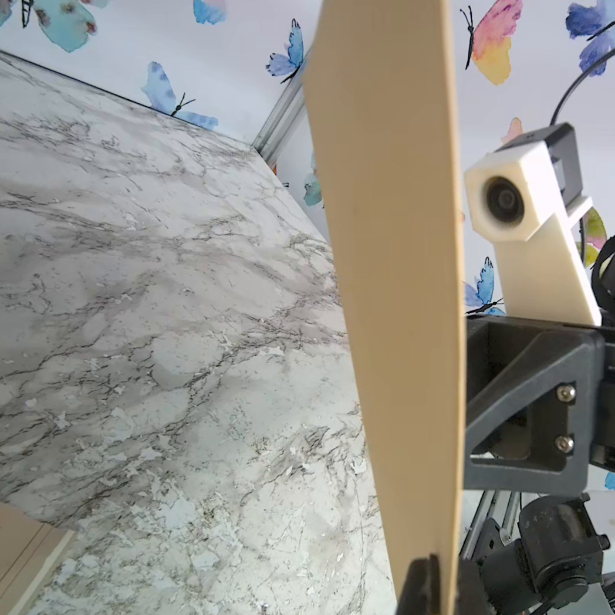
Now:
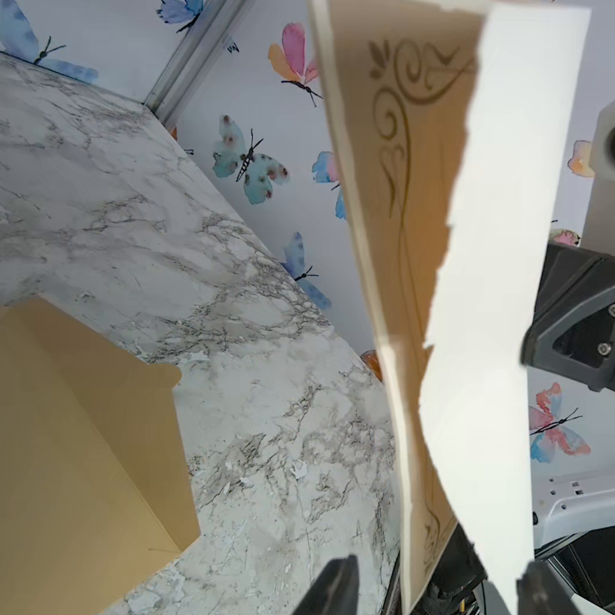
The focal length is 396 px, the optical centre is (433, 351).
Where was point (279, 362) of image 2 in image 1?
[347, 365]
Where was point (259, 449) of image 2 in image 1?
[322, 440]
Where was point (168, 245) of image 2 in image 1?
[258, 256]
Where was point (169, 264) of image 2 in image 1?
[258, 271]
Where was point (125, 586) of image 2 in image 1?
[189, 541]
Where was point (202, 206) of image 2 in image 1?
[291, 227]
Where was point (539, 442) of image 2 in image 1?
out of view
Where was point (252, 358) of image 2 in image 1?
[323, 358]
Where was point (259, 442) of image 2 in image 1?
[323, 434]
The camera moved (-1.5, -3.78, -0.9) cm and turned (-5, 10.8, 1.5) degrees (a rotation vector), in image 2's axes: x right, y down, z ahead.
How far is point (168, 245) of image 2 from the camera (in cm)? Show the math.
In image 1: (258, 256)
Lens distortion: small
With the camera's turn undone = (258, 256) rotated by (5, -10.8, -1.5) degrees = (149, 212)
Shift in y = 212 − 245 = -33 px
Pixels from centre = 212 − 351 = -139 px
Depth = (focal length × move down − pixels from centre × move ahead) ÷ shift = (396 × (-3.78) − (-139) × (-0.9)) ÷ (-33) = (-1496.88 − 125.1) ÷ (-33) = -1621.98 ÷ (-33) = 49.2 cm
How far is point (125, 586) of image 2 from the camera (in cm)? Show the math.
In image 1: (189, 541)
Lens distortion: small, but non-square pixels can throw off triangulation
Depth by eye ≈ 26.0 cm
